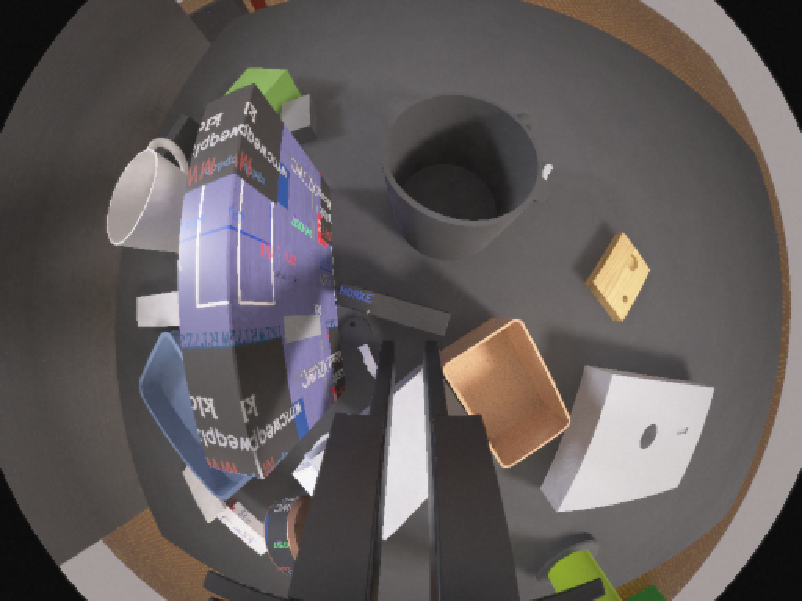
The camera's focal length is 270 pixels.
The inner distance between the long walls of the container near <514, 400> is 57 millimetres.
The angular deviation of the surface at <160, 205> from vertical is 3°.
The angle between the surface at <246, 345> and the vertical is 0°.
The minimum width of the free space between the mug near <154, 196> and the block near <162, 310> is 40 millimetres.
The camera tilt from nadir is 4°.
